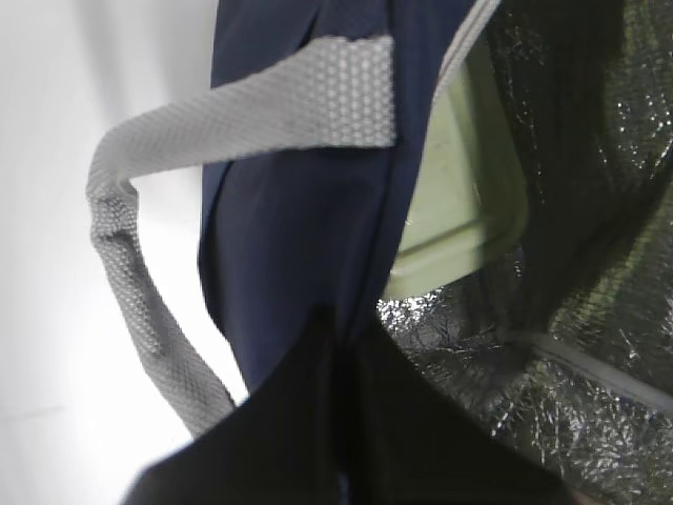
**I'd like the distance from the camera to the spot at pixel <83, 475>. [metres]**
0.313

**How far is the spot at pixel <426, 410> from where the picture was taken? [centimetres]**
7.6

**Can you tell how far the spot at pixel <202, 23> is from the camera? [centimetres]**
28.5

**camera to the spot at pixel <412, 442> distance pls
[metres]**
0.067

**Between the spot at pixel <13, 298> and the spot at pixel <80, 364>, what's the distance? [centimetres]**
5.2

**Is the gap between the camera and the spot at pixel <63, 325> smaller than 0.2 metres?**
No

